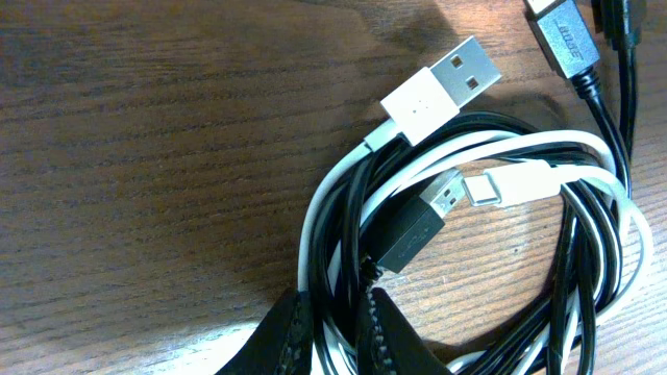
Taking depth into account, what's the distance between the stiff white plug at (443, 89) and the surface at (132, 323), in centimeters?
9.6 centimeters.

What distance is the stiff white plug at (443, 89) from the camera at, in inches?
3.1 inches.

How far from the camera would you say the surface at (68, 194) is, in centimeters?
7.3 centimeters.

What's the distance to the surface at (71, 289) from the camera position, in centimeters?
7.8 centimeters.

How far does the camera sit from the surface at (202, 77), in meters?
0.076 meters.

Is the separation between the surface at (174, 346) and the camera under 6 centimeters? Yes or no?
No.

